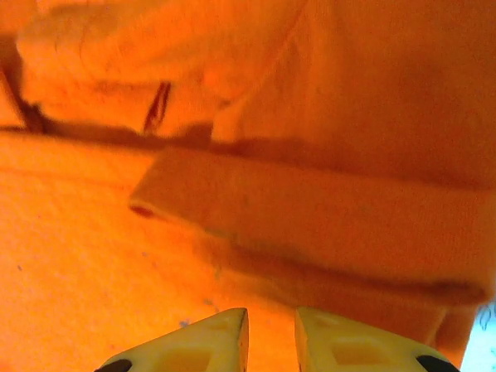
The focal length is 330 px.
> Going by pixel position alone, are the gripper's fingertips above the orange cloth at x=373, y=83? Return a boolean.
False.
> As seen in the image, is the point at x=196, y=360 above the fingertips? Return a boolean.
False.
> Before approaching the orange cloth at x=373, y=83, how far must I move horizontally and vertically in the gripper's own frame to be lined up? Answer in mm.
You'd move 26 millimeters right and 63 millimeters up.
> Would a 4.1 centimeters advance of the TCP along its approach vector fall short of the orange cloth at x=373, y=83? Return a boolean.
false
